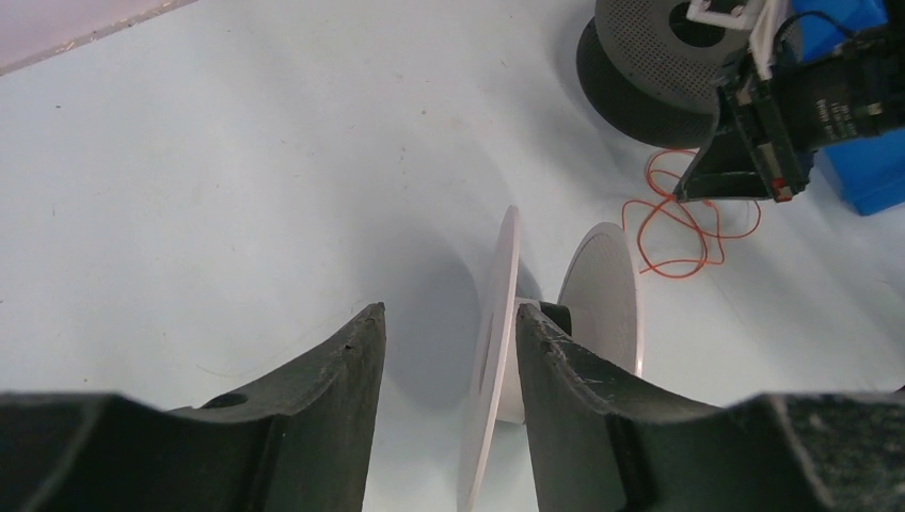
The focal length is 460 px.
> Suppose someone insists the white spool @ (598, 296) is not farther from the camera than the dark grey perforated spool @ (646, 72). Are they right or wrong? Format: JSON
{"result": "right"}
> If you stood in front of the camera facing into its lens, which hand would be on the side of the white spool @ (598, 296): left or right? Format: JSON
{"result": "left"}
